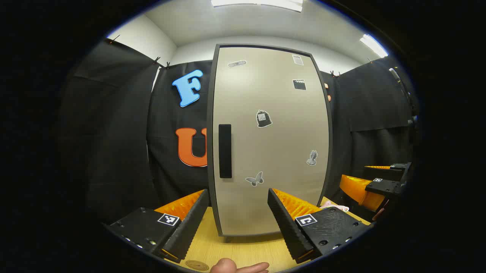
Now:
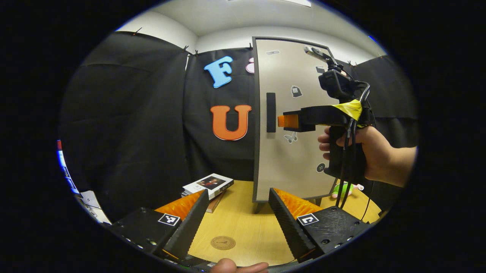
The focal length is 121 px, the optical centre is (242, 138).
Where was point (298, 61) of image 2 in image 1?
[270, 73]
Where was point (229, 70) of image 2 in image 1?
[198, 86]
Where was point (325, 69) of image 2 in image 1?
[305, 83]
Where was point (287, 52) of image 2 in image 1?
[256, 63]
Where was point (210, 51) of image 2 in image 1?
[182, 63]
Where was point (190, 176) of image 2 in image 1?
[159, 200]
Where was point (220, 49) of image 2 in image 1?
[193, 61]
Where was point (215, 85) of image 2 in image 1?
[181, 104]
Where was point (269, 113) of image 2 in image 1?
[223, 150]
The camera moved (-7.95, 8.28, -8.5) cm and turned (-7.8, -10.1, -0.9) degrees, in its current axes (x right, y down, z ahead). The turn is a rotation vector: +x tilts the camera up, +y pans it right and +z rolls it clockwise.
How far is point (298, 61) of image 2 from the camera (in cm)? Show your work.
Match in image 1: (270, 73)
Lens distortion: too large to triangulate
Depth by eye ≈ 34.0 cm
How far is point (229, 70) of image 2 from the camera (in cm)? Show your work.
Match in image 1: (198, 86)
Lens distortion: too large to triangulate
Depth by eye ≈ 85.2 cm
